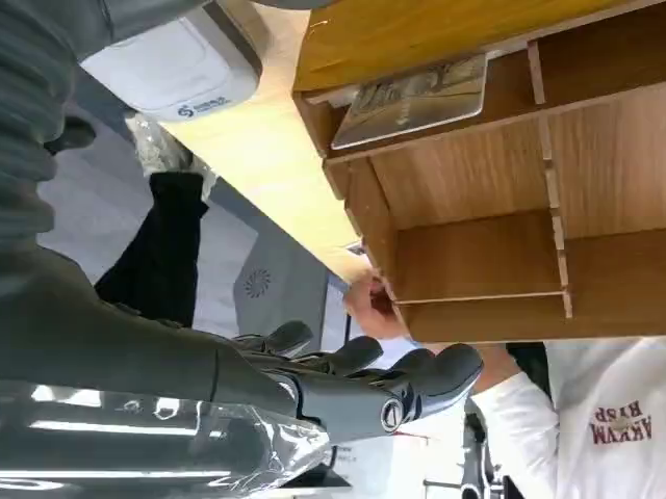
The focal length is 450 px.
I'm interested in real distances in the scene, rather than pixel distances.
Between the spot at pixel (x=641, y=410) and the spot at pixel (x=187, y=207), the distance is 133.3 centimetres.
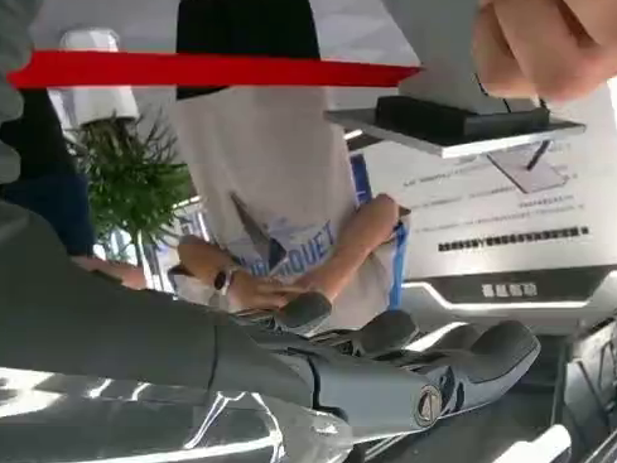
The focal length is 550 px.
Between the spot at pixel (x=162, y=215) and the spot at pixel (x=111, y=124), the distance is 51.8 centimetres.
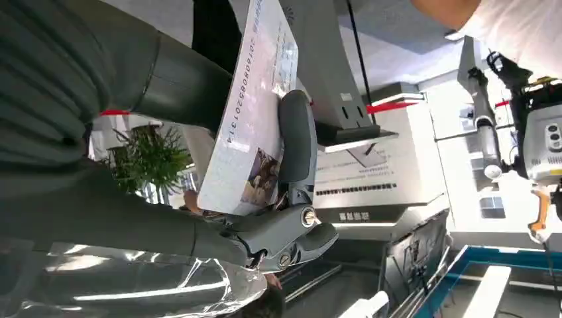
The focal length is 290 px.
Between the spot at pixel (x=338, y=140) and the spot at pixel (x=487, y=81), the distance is 133.4 centimetres.
